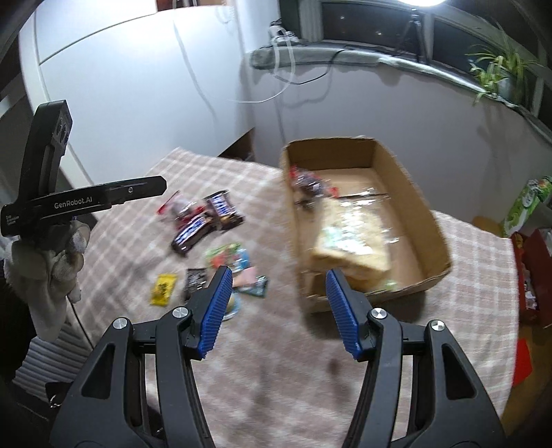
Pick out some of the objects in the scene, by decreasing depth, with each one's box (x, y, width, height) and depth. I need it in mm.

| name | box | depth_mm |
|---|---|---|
| red candy package | [157, 191, 49, 39] | 302 |
| chocolate bar | [205, 190, 40, 40] | 291 |
| chocolate bar | [171, 213, 43, 43] | 287 |
| red candy package | [290, 165, 49, 43] | 280 |
| colorful snack wrapper | [206, 243, 44, 31] | 249 |
| black candy packet | [183, 268, 24, 34] | 239 |
| black candy packet | [234, 276, 34, 22] | 232 |
| yellow candy packet | [150, 274, 27, 32] | 229 |
| cardboard box | [280, 138, 172, 174] | 220 |
| packaged bread loaf | [310, 198, 81, 93] | 188 |

